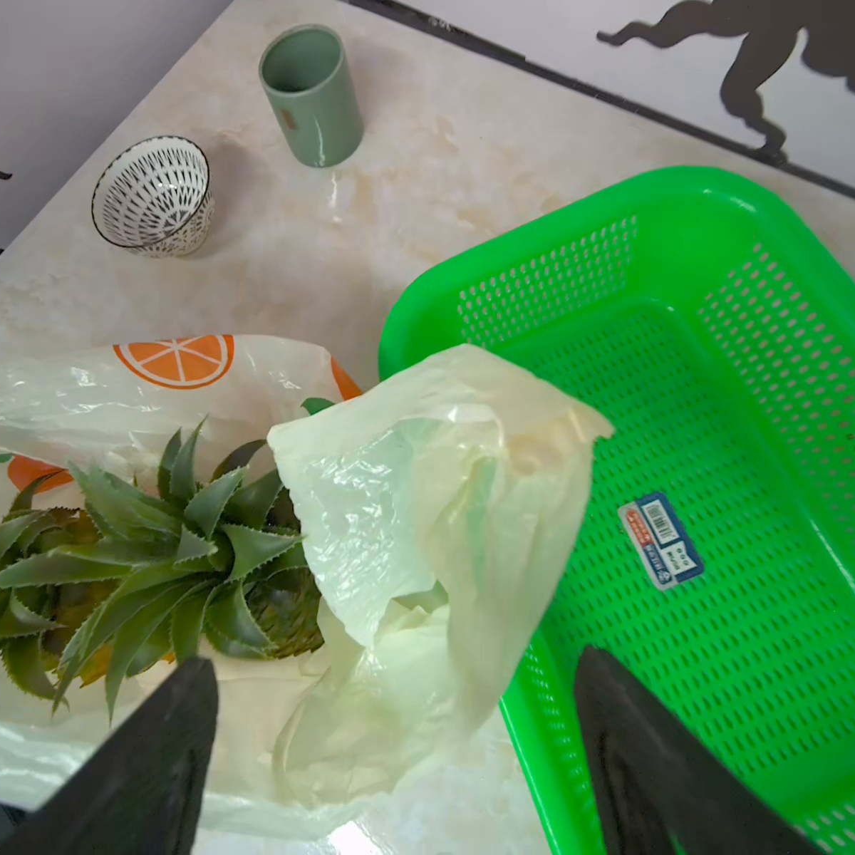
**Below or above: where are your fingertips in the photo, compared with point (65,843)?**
Above.

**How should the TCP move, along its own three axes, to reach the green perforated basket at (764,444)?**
0.259 m right, 0.082 m down, 0.232 m forward.

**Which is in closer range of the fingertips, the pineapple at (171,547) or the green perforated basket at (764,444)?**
The pineapple.

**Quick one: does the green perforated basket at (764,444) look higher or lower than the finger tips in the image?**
Higher.

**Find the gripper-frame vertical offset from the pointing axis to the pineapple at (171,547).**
0.040 m down.

